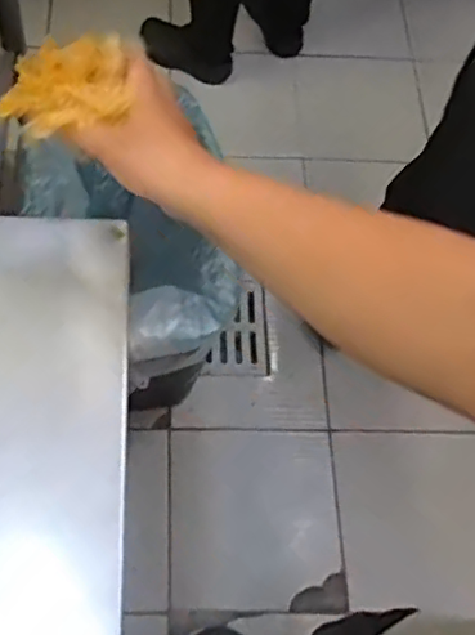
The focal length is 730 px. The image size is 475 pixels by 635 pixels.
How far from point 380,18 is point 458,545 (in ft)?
4.085

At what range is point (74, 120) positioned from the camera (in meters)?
0.535

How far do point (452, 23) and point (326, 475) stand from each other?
1.187 meters

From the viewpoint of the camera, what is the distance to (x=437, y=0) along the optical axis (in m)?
1.912

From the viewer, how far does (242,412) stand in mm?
1458

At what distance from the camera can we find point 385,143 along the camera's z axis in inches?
73.07

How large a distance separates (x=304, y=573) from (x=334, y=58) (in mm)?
1195

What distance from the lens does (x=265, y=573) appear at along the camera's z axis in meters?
1.390

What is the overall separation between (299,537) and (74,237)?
993mm

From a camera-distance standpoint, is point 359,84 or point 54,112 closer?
point 54,112

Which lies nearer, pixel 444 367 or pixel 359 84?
pixel 444 367

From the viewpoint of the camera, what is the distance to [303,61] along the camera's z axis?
1811mm

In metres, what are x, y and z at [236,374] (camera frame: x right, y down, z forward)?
(-0.007, 0.105, 1.467)

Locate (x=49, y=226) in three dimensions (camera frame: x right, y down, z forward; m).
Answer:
(-0.159, -0.077, 0.596)

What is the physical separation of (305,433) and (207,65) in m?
0.884

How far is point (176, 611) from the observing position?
1.305m

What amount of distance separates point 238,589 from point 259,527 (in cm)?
11.3

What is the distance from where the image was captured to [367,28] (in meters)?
1.819

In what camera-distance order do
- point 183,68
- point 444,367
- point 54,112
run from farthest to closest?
point 183,68, point 54,112, point 444,367

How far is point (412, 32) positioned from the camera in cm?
185.4

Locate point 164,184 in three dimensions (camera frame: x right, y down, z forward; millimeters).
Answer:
(-53, -95, 507)

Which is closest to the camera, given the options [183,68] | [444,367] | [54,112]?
[444,367]
